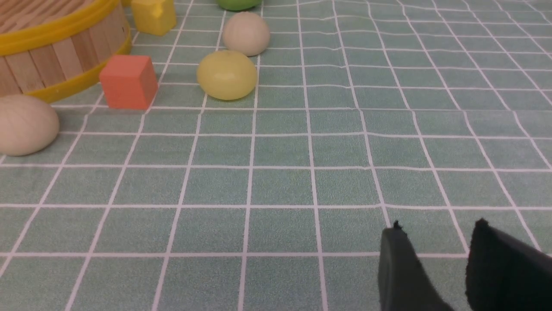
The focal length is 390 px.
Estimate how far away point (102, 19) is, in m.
0.376
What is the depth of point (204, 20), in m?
0.499
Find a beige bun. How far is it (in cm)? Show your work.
Location: (29, 120)
Opposite edges: (29, 96), (29, 153)
Apparent size = 153 - 96 = 57 px
Physical size: about 4.6 cm
Depth = focal length * physical size / apparent size = 390 * 4.6 / 57 = 31.5 cm
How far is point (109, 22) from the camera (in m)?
0.388
